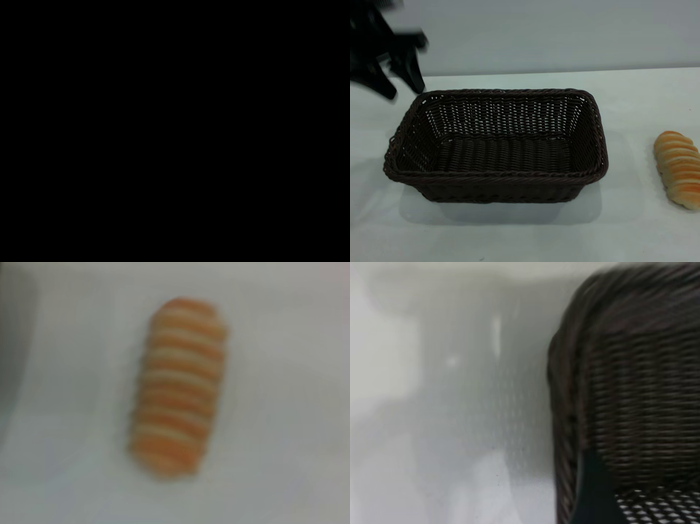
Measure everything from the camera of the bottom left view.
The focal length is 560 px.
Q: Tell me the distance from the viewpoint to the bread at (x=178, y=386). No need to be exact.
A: ~16 in
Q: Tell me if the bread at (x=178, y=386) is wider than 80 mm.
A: nope
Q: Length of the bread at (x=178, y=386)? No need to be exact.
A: ~6 in
